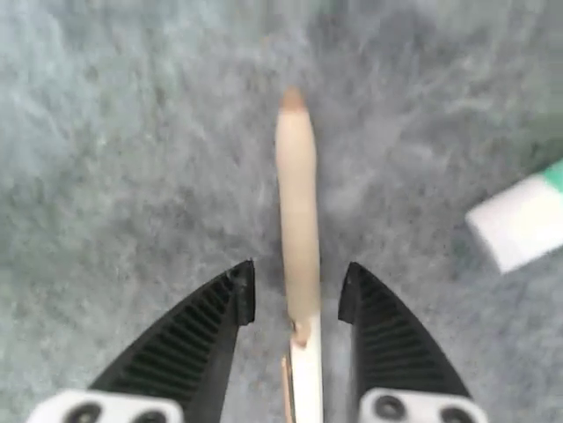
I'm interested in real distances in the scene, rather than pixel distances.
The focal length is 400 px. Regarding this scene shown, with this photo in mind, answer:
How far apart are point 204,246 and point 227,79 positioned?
0.052m

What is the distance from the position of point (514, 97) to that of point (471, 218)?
3.5cm

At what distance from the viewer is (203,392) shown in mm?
83

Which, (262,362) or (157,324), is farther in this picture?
(262,362)

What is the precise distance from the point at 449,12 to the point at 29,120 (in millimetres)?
117

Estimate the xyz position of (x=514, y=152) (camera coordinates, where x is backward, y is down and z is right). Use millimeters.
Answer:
(-116, -17, 66)

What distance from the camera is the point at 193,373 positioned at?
0.087 metres

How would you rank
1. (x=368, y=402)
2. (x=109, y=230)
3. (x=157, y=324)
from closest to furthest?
(x=368, y=402) → (x=157, y=324) → (x=109, y=230)

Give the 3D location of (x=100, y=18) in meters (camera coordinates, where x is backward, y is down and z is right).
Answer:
(-0.101, -0.049, -0.048)

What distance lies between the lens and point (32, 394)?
0.498 feet

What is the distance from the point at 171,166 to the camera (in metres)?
0.117

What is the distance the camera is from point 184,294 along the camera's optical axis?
0.443 ft

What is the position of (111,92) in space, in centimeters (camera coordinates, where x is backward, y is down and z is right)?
(-10.9, -3.3, -4.9)

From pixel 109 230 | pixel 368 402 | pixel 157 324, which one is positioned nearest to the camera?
pixel 368 402

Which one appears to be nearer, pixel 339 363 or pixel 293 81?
pixel 293 81

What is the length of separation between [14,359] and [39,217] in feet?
0.202

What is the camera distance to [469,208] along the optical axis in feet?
0.406

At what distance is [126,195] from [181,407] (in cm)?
6.7

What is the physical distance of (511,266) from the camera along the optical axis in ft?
0.374

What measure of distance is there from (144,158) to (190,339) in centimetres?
5.4

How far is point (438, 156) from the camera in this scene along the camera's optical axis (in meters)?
0.117

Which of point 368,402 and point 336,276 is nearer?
point 368,402

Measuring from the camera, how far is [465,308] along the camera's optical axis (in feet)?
0.454
